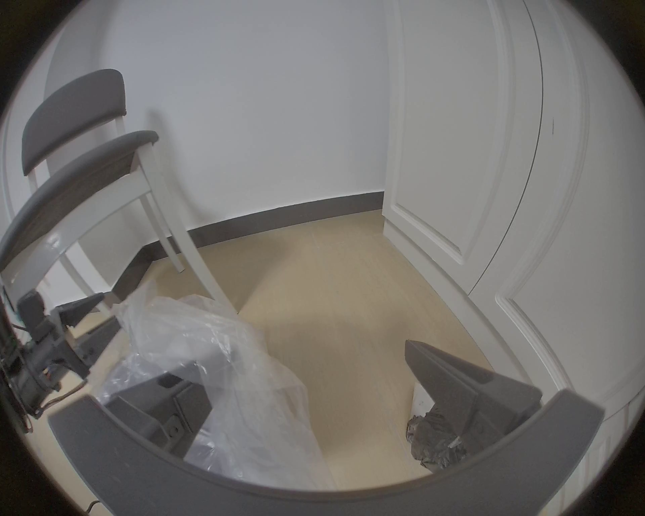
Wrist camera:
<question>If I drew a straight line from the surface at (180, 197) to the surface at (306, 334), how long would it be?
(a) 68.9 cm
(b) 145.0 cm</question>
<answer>(a) 68.9 cm</answer>
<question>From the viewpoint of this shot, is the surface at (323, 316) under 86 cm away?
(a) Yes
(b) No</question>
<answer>(a) Yes</answer>
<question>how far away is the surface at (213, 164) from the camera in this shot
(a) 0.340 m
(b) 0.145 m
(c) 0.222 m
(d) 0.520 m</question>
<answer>(d) 0.520 m</answer>
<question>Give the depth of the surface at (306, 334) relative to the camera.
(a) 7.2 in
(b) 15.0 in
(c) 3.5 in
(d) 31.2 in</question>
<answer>(b) 15.0 in</answer>
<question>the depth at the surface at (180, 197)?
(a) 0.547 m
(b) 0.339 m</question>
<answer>(a) 0.547 m</answer>
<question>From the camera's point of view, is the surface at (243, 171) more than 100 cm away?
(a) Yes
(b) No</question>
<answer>(b) No</answer>
